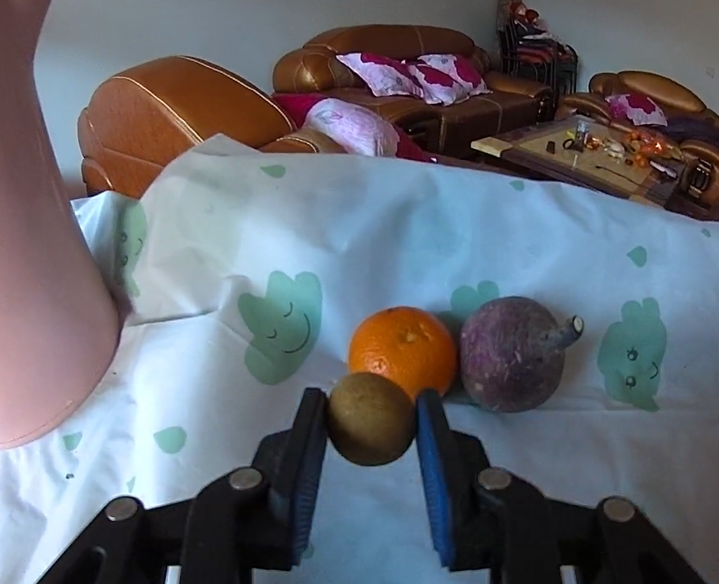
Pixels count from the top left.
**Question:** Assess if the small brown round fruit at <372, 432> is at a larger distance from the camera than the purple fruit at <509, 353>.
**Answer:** No.

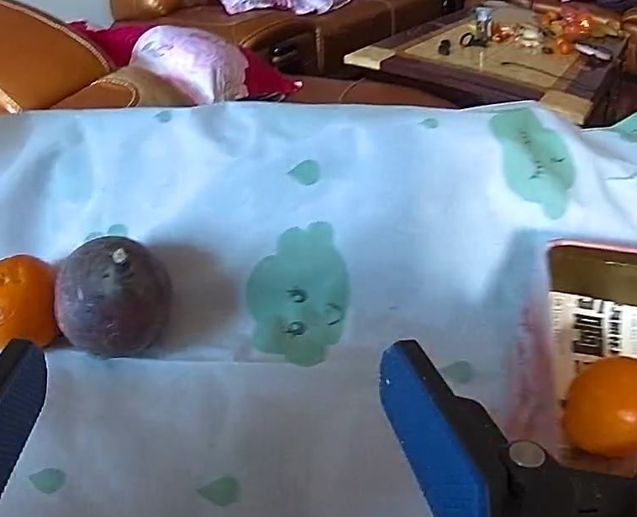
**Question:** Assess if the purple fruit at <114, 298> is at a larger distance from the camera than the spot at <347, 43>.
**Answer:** No.

